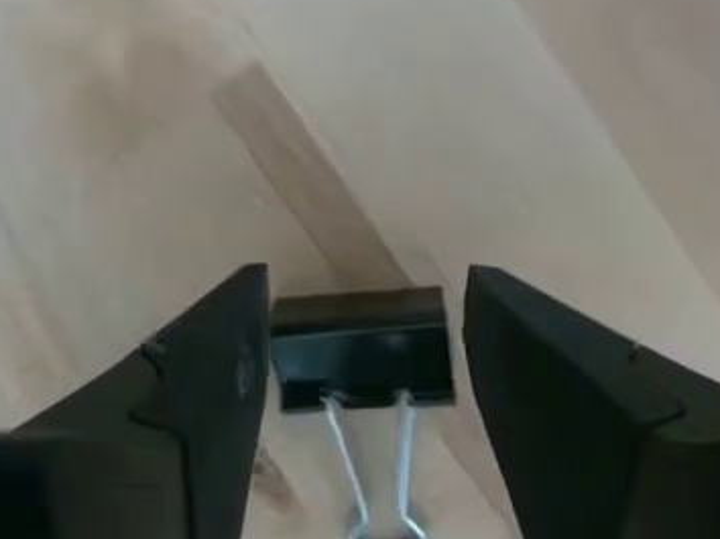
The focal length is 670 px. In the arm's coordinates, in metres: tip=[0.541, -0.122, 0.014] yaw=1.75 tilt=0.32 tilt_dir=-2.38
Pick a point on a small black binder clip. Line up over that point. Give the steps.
Small black binder clip: pixel (361, 350)
Going straight down, the gripper lands at: (383, 284)
Error right in the image ≈ -0.003 m
Error up in the image ≈ -0.010 m
Image right, in the arm's axes = (cos(yaw), sin(yaw)) = (cos(1.75), sin(1.75)) = (-0.178, 0.984)
Image up, in the arm's axes = (-sin(yaw), cos(yaw)) = (-0.984, -0.178)
Move = error right · image right + error up · image up = -0.003 · (-0.178, 0.984) + (-0.010) · (-0.984, -0.178) = (0.010, -0.001) m
Target = tip + move = (0.541, -0.122) + (0.010, -0.001) = (0.551, -0.123) m
Distance to move = √(0.010² + (-0.001)²) = 0.010 m
Lined up to begin with (within 0.02 m)? 0.010 < 0.02, so yes
